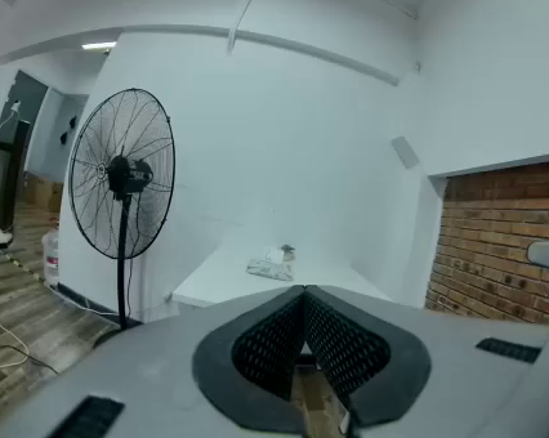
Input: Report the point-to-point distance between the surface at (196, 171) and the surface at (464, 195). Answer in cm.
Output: 154.0 cm
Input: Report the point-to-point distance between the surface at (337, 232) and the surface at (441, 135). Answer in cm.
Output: 88.4 cm
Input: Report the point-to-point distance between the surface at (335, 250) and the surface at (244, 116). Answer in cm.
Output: 96.0 cm
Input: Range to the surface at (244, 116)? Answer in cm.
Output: 104.2 cm
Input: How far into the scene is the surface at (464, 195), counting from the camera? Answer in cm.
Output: 79.5 cm
